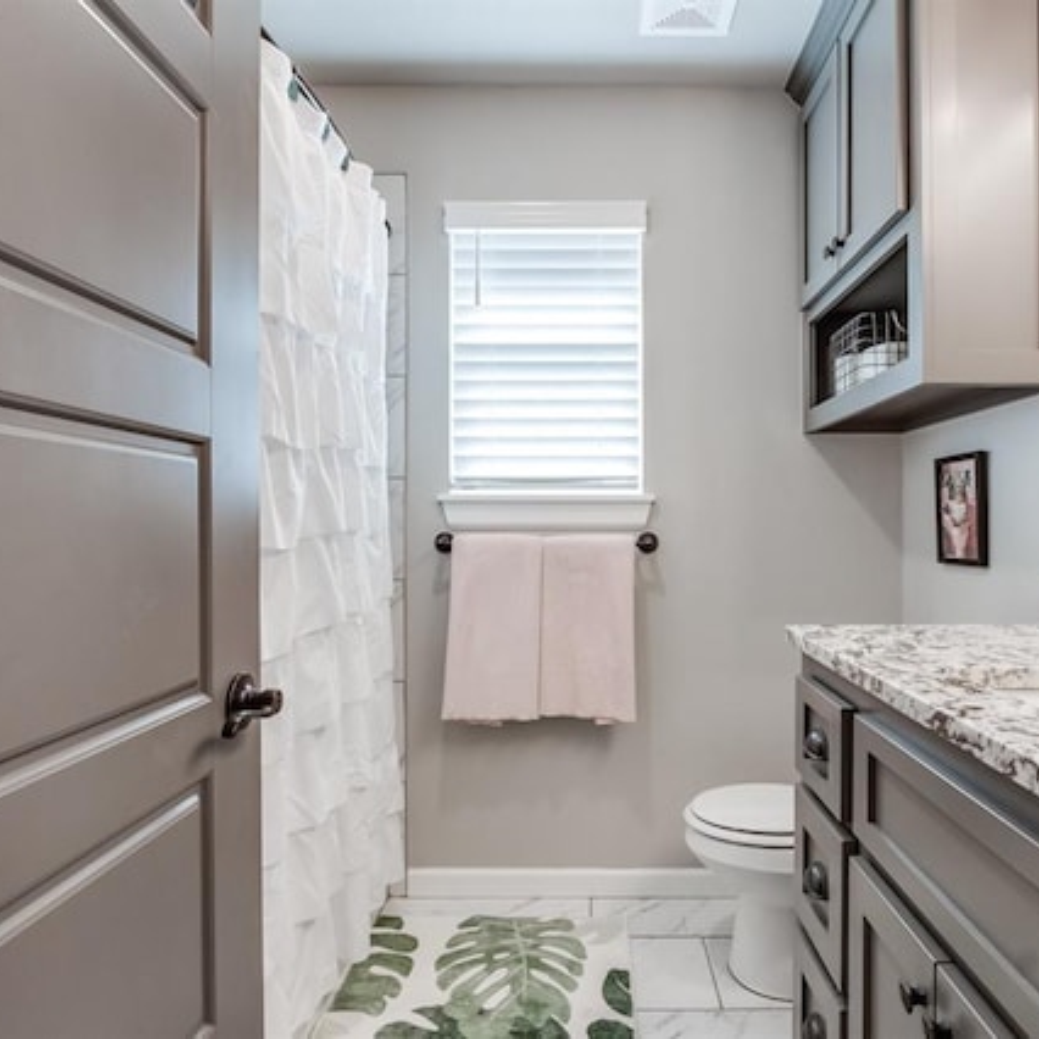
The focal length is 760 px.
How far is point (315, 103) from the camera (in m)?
1.57
